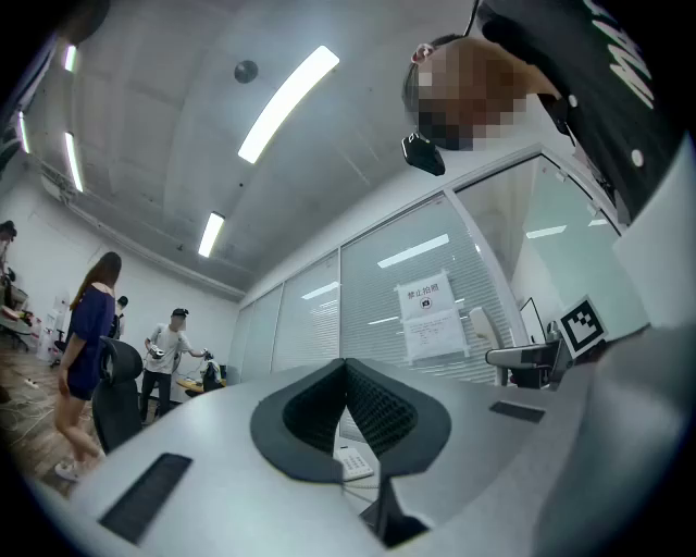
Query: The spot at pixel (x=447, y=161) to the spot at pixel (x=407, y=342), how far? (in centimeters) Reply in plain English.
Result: Just about 153.4 cm.
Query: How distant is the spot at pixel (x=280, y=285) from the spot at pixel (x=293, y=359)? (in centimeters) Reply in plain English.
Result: Estimated: 121.9 cm.
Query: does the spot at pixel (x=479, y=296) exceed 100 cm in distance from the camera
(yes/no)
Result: no
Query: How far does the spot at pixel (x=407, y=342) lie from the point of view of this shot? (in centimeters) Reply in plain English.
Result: The camera is 87.1 cm from the spot at pixel (x=407, y=342).
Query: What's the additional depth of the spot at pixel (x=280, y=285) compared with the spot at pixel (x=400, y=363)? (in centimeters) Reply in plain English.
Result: Estimated 153.2 cm.
